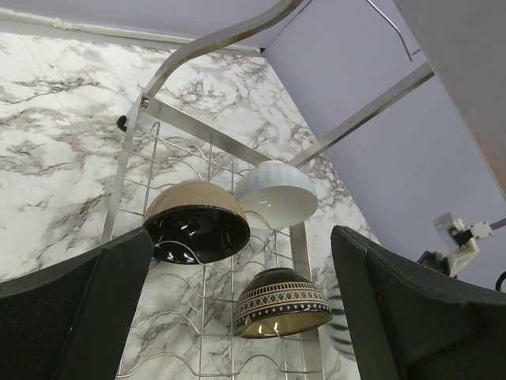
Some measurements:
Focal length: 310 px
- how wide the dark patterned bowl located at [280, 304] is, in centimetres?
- 9.6 centimetres.
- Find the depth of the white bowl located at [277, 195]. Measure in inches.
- 15.5 inches.
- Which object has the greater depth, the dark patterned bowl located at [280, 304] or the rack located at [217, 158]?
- The rack.
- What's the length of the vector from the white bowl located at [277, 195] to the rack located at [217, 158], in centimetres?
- 17.5 centimetres.
